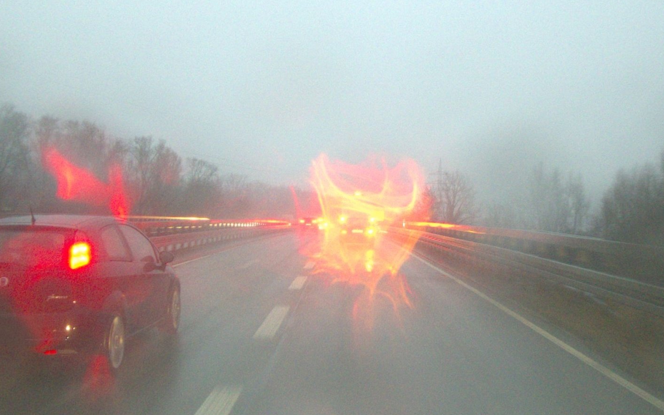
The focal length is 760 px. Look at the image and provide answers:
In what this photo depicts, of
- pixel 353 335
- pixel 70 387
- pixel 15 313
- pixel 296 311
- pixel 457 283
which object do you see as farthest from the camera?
pixel 457 283

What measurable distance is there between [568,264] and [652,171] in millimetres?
3136

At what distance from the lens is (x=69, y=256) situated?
6041mm

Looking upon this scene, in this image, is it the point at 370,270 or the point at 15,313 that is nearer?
the point at 15,313

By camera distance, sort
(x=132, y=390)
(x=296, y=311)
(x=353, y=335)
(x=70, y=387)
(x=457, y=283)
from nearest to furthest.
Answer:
(x=70, y=387) < (x=132, y=390) < (x=353, y=335) < (x=296, y=311) < (x=457, y=283)

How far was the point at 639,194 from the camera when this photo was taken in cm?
1554

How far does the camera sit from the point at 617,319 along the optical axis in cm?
1024

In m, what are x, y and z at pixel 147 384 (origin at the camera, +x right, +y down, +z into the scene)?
(-1.63, 1.49, 6.78)

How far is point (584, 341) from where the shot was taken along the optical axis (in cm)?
945

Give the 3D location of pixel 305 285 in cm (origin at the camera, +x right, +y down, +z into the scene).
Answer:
(-57, 159, 1616)

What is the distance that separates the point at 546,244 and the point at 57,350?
11.2 meters

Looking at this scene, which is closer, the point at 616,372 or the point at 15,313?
the point at 15,313

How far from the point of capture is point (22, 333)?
5609mm

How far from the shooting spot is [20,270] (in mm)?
5792

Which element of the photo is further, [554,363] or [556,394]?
[554,363]

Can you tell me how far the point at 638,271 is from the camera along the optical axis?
980 centimetres

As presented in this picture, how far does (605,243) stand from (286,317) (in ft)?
15.6

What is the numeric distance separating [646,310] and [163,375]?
5861mm

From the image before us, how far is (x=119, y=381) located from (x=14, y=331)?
1573 millimetres

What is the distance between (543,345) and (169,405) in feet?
16.9

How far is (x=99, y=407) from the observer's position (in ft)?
19.6

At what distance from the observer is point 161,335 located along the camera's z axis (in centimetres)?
848

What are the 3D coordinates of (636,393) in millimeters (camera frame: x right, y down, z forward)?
(2841, 1647, 6970)
